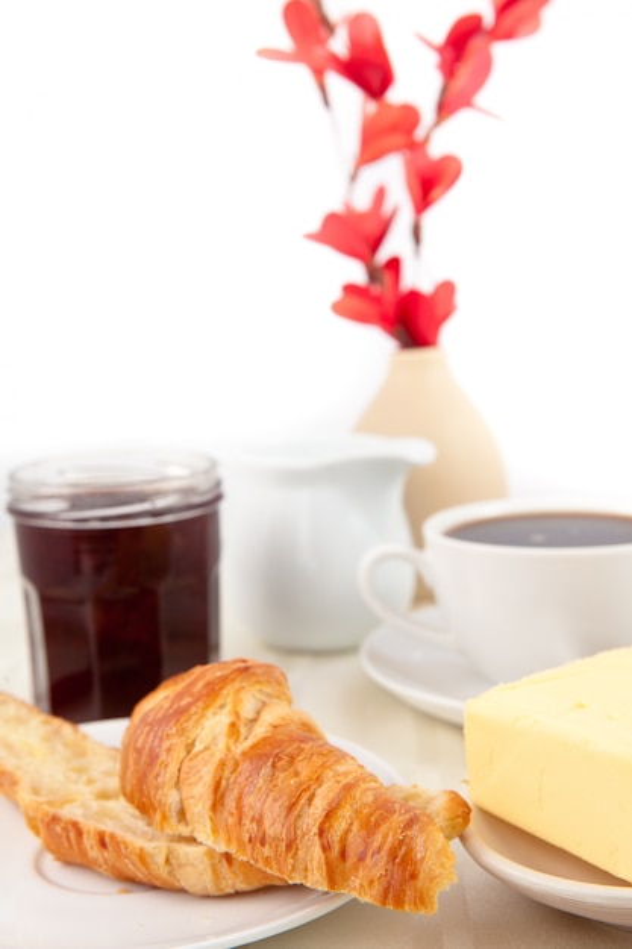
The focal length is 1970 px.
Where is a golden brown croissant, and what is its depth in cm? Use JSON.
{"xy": [279, 790], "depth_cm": 62.0}
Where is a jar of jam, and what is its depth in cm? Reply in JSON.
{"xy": [115, 573], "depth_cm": 80.1}
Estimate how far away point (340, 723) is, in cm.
80.5
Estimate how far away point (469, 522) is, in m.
0.83
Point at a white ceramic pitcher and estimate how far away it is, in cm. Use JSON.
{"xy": [312, 534], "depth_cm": 88.1}
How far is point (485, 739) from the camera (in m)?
0.64
